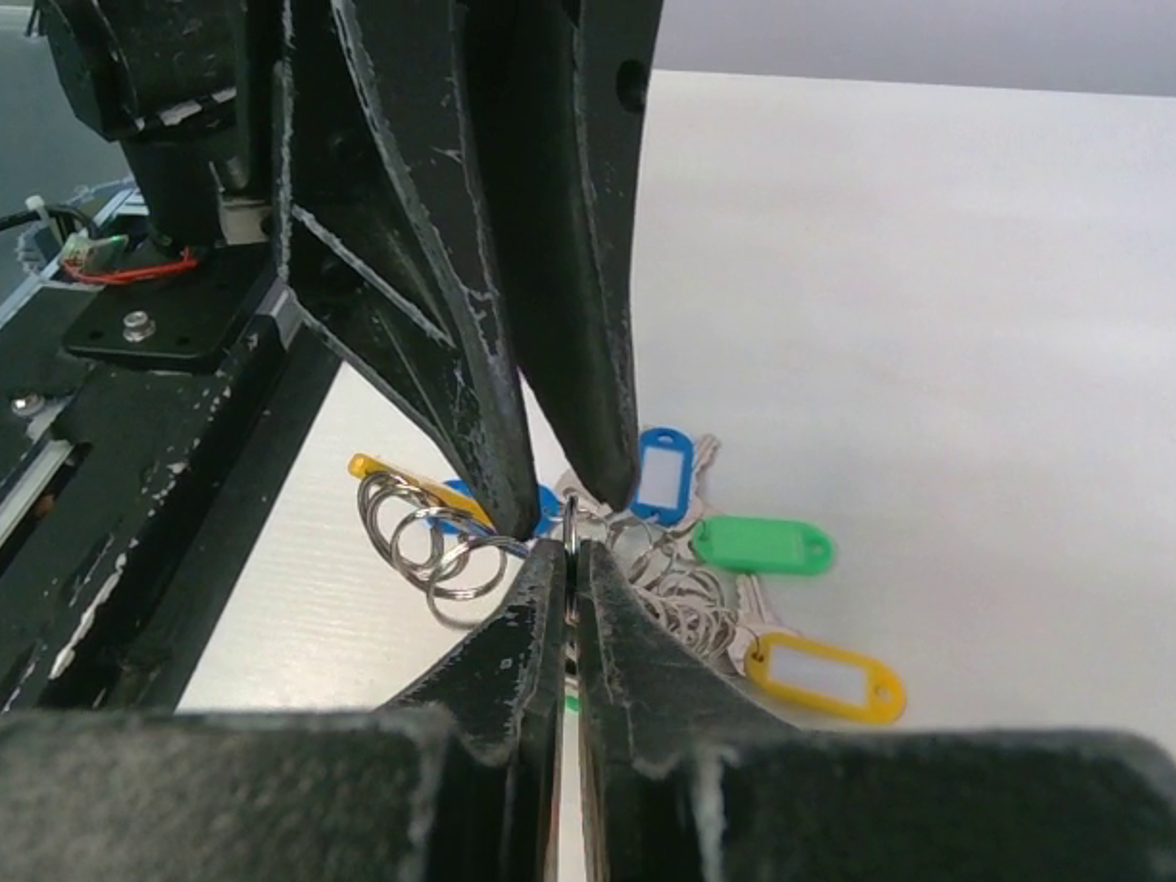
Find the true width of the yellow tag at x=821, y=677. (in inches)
0.8 inches, roughly.
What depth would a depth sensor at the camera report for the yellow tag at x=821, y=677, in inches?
The yellow tag at x=821, y=677 sits about 10.1 inches away.
